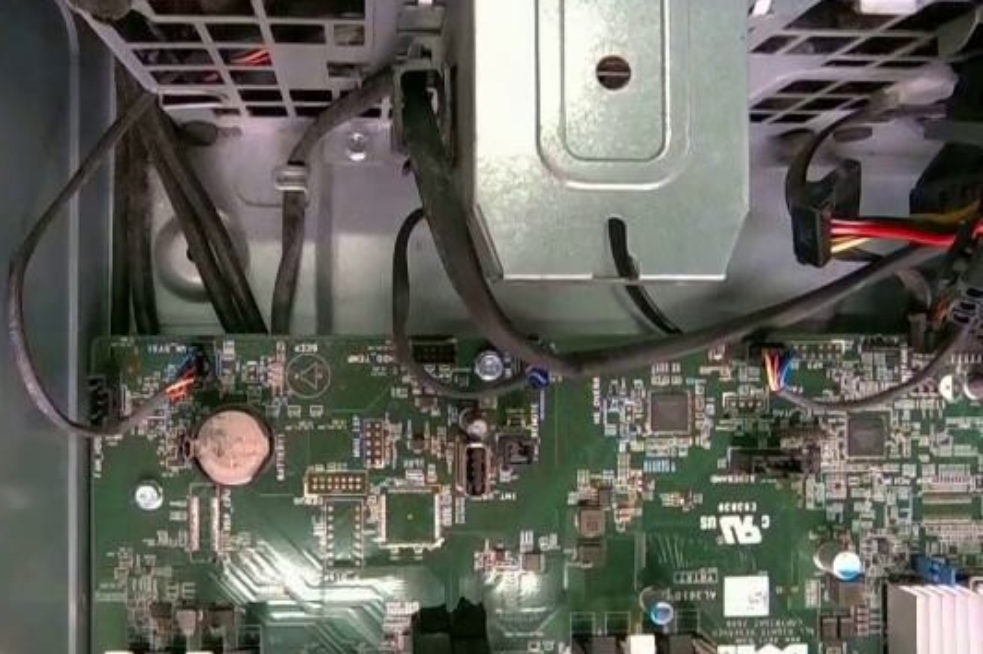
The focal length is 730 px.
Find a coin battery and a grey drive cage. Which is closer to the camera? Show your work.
Coin battery: pixel (231, 448), depth: about 19.6 cm
Grey drive cage: pixel (596, 80), depth: about 12.4 cm
Depths: 12.4 < 19.6
Answer: grey drive cage
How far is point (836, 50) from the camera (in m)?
0.160
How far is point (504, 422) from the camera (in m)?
0.206
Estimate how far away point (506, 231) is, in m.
0.124
